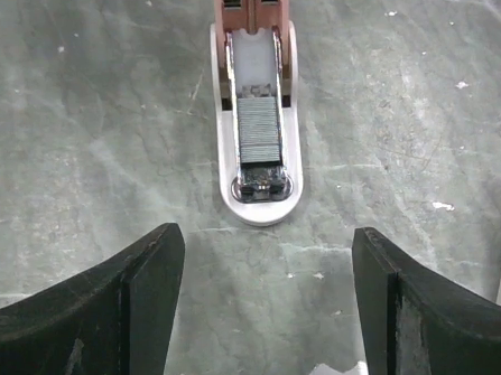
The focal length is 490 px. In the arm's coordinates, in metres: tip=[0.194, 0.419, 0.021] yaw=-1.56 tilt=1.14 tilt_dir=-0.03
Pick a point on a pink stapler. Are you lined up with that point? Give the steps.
Pink stapler: at (251, 29)
Going straight down, the gripper lands at: (265, 244)
Offset right in the image ≈ -0.006 m
Offset up in the image ≈ 0.065 m
Image right, in the arm's axes = (cos(yaw), sin(yaw)) = (cos(-1.56), sin(-1.56)) = (0.011, -1.000)
Image up, in the arm's axes = (-sin(yaw), cos(yaw)) = (1.000, 0.011)
Move = offset right * image right + offset up * image up = -0.006 * (0.011, -1.000) + 0.065 * (1.000, 0.011) = (0.065, 0.007) m
Target = tip + move = (0.194, 0.419) + (0.065, 0.007) = (0.259, 0.426) m
Distance to move = sqrt(0.065^2 + 0.007^2) = 0.065 m
Lined up (within 0.02 m)? 0.065 >= 0.02, so no
